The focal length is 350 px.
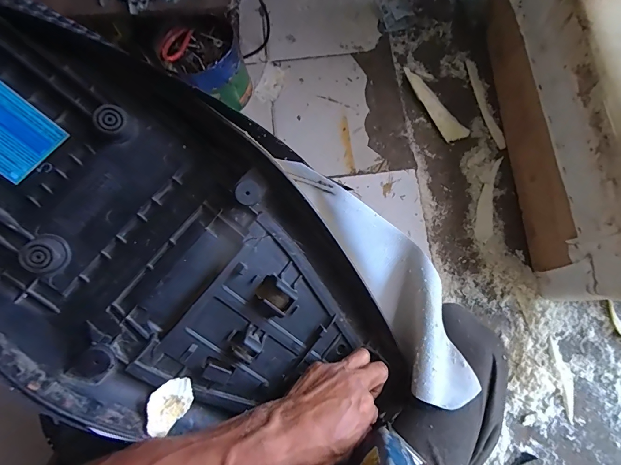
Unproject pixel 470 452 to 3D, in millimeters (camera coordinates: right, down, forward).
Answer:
(182, 249, 393)

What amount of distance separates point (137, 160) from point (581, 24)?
2.153 ft

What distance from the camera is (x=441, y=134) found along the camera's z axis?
755 millimetres

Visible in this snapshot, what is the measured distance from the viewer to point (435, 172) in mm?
751

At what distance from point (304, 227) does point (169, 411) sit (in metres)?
0.218

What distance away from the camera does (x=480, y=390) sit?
38.6cm

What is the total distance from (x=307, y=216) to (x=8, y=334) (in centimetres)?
29.6

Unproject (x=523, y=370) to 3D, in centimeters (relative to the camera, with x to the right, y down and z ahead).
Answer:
(40.4, 26.0, 64.4)

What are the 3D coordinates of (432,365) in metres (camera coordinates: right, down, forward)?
(0.130, 0.141, 0.370)

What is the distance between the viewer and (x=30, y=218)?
35.9 centimetres

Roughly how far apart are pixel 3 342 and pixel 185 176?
0.212m

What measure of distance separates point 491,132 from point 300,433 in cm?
72.3

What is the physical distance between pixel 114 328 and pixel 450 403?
35.4 centimetres

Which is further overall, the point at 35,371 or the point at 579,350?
the point at 579,350

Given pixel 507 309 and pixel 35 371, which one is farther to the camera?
pixel 507 309

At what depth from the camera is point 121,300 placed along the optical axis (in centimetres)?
36.6

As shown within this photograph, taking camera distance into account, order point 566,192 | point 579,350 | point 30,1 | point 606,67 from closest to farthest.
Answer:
point 30,1, point 606,67, point 566,192, point 579,350

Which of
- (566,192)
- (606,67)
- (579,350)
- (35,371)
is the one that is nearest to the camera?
(35,371)

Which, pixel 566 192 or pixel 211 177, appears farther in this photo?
pixel 566 192

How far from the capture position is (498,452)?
62.6cm

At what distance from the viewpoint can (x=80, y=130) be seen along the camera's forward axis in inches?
14.81

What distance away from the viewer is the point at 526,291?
672mm

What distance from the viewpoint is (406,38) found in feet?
2.697
